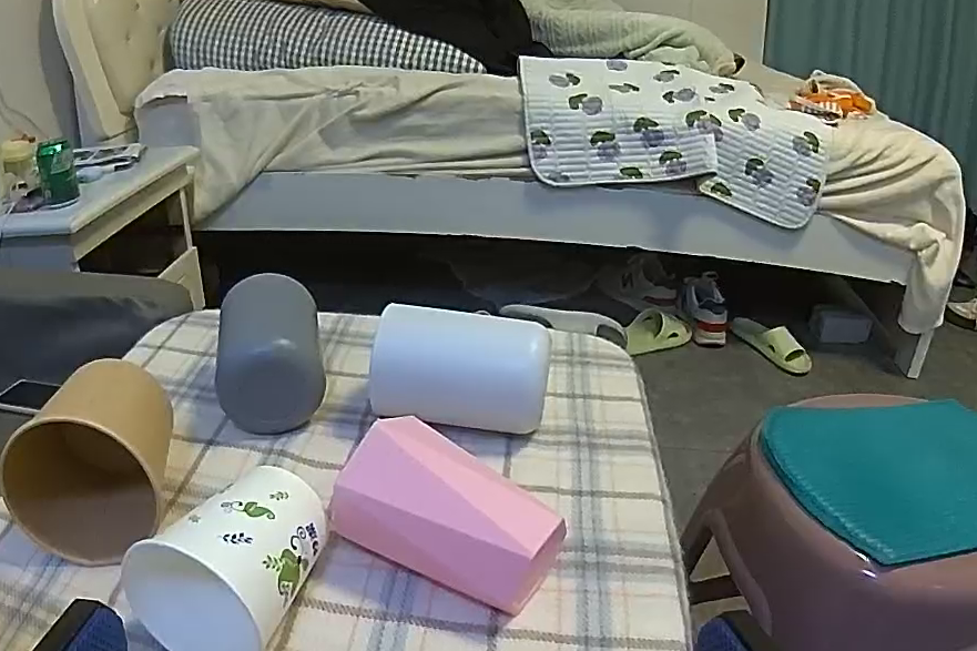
### If the image were rotated a full 360 degrees, which side would the white cactus-print cup located at (230, 566) be on, left or right?
left

### If you cut out the pink faceted cup located at (446, 515) and the brown paper cup located at (92, 475) and pasted them in a row reversing their left-to-right order, which would be leftmost, the pink faceted cup located at (446, 515) or the brown paper cup located at (92, 475)?
the pink faceted cup

### If a crop box centered on the brown paper cup located at (92, 475) were slid until it was centered on the grey cup located at (266, 355), would it slide right or left?
right

### With a gradient filter shading the lower part of the frame, which of the grey cup located at (266, 355) or the pink faceted cup located at (446, 515) receives heavier shading?
the pink faceted cup

### Imagine wiping the image blank with a sideways stroke beginning at the right border. Does the grey cup located at (266, 355) vanish ahead of the centre point?
no

